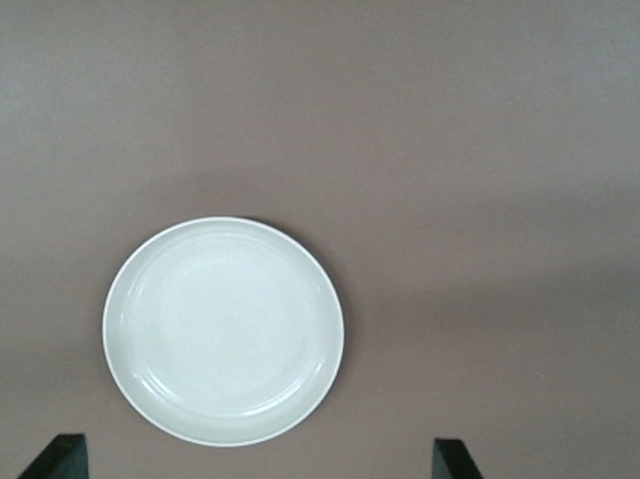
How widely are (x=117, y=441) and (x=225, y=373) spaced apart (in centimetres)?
12.1

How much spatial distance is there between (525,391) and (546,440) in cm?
5.1

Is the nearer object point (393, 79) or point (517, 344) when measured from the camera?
point (393, 79)

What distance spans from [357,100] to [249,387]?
10.22 inches

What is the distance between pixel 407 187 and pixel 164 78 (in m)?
0.22

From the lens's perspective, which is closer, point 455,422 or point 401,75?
point 401,75

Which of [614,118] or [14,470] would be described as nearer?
[614,118]

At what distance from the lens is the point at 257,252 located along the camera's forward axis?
486 mm

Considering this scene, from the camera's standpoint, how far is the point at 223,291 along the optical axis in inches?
19.47

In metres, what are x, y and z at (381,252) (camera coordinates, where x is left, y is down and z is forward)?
(-0.051, 0.011, 0.497)

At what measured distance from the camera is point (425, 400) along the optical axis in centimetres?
52.1

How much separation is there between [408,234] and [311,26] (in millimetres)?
186

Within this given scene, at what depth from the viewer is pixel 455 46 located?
47.0 cm

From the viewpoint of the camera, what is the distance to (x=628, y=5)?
0.47 m

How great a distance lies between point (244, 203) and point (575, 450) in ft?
1.21

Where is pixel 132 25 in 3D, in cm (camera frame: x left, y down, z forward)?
(14.9, -17.1, 46.1)

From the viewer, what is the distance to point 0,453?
524mm

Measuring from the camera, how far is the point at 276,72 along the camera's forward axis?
0.47 m

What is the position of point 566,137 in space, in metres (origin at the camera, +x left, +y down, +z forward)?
(-0.202, -0.084, 0.484)

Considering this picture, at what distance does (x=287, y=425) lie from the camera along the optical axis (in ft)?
1.65

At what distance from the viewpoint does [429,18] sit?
1.528ft
